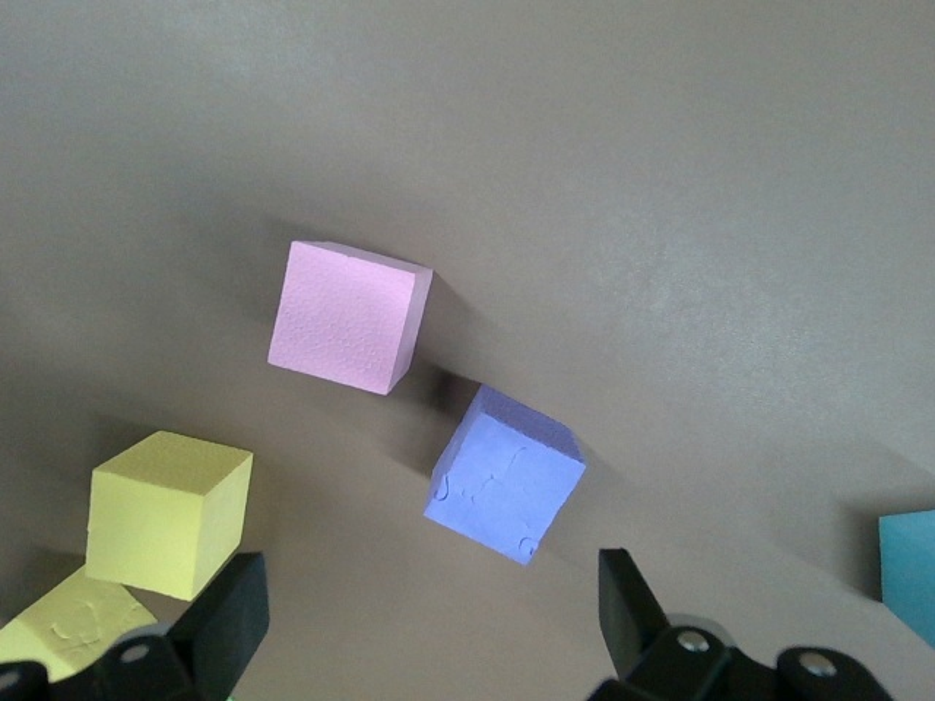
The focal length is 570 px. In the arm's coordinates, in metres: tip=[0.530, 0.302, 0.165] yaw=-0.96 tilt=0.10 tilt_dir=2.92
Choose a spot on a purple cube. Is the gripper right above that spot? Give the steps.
Purple cube: at (504, 476)
Where the gripper would land: (463, 429)
Error right in the picture ≈ 0.021 m
Error up in the picture ≈ -0.021 m
Picture right, in the arm's axes = (cos(yaw), sin(yaw)) = (cos(-0.96), sin(-0.96)) = (0.574, -0.819)
Picture up, in the arm's axes = (-sin(yaw), cos(yaw)) = (0.819, 0.574)
Move = error right × picture right + error up × picture up = 0.021 × (0.574, -0.819) + (-0.021) × (0.819, 0.574) = (-0.005, -0.029) m
Target = tip + move = (0.530, 0.302) + (-0.005, -0.029) = (0.525, 0.273) m
Length of the move = √((-0.005)² + (-0.029)²) = 0.029 m
Lined up (within 0.02 m)? 0.029 ≥ 0.02, so no
